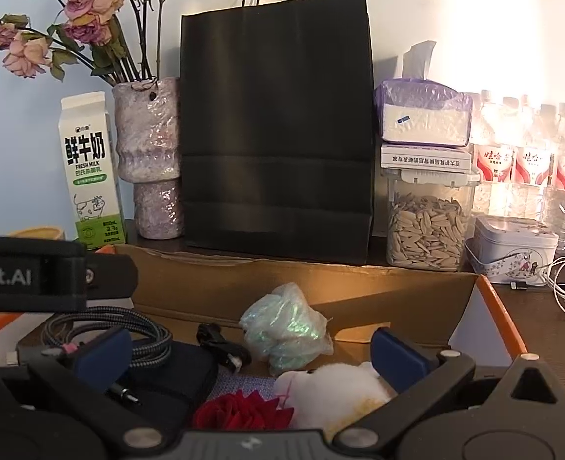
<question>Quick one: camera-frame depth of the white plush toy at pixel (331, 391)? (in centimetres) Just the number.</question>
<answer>15.6</answer>
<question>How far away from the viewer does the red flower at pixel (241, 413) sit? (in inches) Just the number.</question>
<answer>6.1</answer>
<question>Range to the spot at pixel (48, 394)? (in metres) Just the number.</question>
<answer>0.064</answer>
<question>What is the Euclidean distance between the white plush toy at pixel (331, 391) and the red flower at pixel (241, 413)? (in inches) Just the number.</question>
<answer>1.7</answer>
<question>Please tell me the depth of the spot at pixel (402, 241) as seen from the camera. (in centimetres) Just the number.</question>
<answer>42.4</answer>
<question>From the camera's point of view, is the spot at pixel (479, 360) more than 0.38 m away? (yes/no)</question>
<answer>no</answer>
